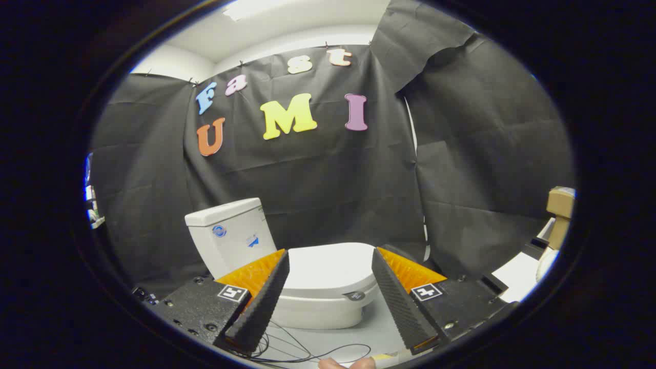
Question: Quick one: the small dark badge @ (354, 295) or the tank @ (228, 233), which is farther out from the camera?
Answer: the tank

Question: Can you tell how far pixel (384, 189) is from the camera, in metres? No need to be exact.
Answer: 1.11 m

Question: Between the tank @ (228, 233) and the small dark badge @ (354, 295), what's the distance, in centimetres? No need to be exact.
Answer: 46 cm

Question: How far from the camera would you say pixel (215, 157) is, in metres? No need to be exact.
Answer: 1.08 m

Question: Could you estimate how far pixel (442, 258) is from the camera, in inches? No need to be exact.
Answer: 30 in

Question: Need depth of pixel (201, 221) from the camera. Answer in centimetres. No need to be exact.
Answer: 37 cm

